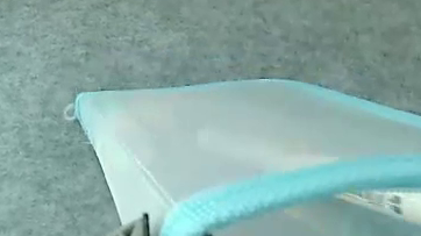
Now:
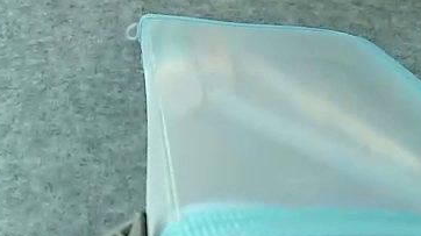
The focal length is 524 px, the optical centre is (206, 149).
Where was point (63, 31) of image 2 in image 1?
[11, 78]
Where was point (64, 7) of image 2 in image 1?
[11, 54]
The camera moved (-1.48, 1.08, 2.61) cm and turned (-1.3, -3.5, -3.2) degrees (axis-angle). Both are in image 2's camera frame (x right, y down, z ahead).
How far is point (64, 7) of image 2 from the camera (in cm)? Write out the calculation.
Same point in image 1: (11, 54)
Lens distortion: small
Without the rotation = (11, 54) rotated by (1.3, 3.5, 3.2) degrees = (52, 34)
Shift in y = 34 − 7 = 27 px
Pixels from centre = 34 − 149 = -115 px
Depth = (focal length × move down − pixels from centre × move ahead) ÷ shift = (524 × 1.08 − (-115) × 2.61) ÷ 27 = (565.92 − (-300.15)) ÷ 27 = 866.07 ÷ 27 = 32.1 cm
